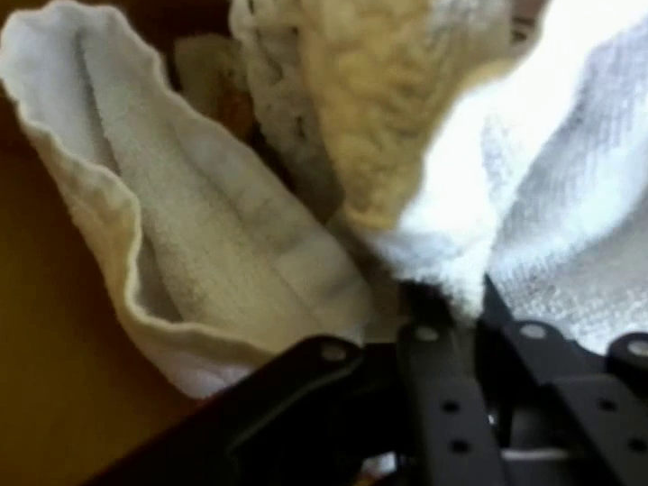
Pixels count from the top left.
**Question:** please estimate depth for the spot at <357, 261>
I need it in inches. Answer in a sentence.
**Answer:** Relative to the camera, the spot at <357, 261> sits at a depth of 6.2 in.

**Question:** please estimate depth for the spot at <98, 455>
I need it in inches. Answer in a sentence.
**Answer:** Relative to the camera, the spot at <98, 455> sits at a depth of 10.0 in.

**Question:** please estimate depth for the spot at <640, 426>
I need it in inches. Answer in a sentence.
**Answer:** Relative to the camera, the spot at <640, 426> sits at a depth of 3.7 in.

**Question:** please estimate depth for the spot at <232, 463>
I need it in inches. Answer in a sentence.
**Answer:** Relative to the camera, the spot at <232, 463> sits at a depth of 3.7 in.

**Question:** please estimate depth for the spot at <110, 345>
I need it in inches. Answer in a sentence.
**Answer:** Relative to the camera, the spot at <110, 345> sits at a depth of 10.5 in.

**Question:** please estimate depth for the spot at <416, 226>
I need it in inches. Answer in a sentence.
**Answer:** Relative to the camera, the spot at <416, 226> sits at a depth of 5.1 in.

